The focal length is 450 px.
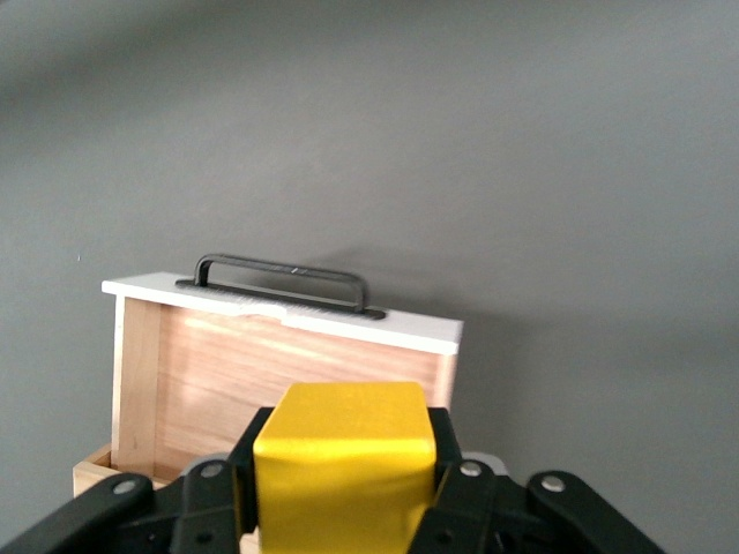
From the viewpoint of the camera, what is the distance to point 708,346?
0.46 meters

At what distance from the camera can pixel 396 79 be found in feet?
1.54

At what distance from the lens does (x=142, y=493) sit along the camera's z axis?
0.11 m

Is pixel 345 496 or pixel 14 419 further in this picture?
pixel 14 419

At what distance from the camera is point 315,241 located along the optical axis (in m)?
0.52

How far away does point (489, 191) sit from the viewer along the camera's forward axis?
0.47 m

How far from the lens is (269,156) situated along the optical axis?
0.52m

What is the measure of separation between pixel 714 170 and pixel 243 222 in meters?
0.50

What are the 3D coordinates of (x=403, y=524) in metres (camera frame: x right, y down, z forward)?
(0.008, 0.066, 0.119)

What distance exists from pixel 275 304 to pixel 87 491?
29.7cm

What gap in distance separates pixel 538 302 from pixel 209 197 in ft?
1.32

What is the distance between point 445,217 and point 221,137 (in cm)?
27.8

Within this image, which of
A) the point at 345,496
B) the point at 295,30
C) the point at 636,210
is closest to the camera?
the point at 345,496

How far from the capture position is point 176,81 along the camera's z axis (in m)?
0.52

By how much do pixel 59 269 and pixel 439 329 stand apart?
0.54 m

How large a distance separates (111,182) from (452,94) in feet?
1.43

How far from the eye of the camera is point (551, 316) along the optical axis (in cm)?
48.3

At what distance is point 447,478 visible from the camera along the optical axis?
0.366ft

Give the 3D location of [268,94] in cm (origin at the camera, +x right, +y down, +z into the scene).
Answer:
(-11.7, -20.9, 50.2)

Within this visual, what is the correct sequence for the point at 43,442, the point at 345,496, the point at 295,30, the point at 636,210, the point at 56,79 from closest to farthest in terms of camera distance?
the point at 345,496, the point at 636,210, the point at 295,30, the point at 56,79, the point at 43,442

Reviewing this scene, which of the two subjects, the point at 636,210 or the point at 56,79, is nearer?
the point at 636,210

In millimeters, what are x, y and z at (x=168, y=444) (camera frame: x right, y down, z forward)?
(-227, 185, 493)
